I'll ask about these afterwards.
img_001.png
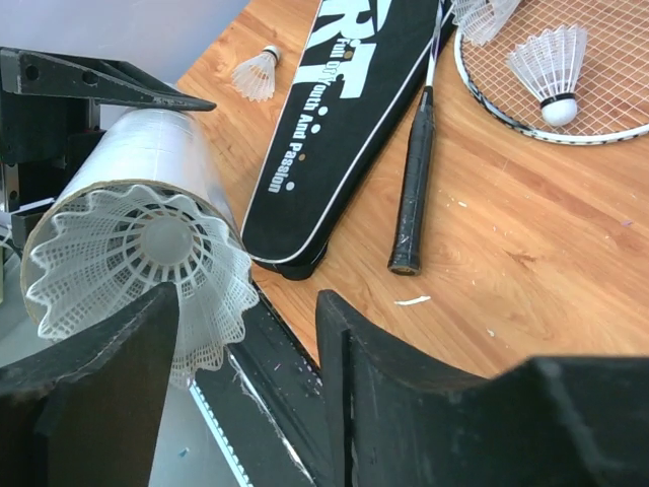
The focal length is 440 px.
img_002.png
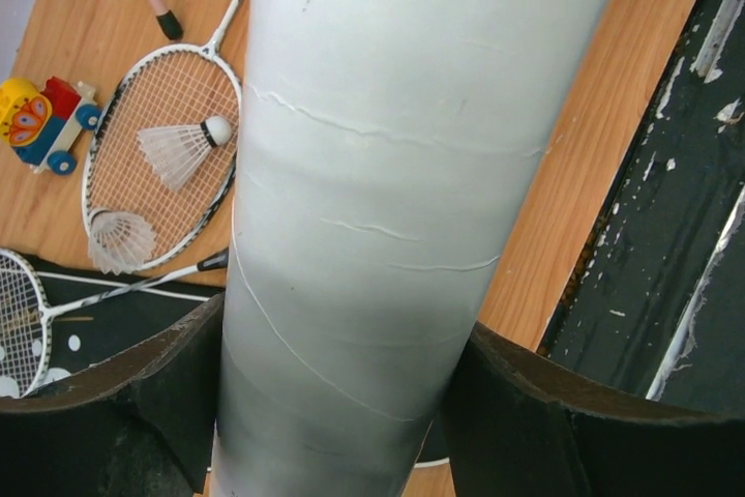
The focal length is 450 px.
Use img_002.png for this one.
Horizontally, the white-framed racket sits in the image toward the left.
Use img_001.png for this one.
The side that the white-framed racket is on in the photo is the right.
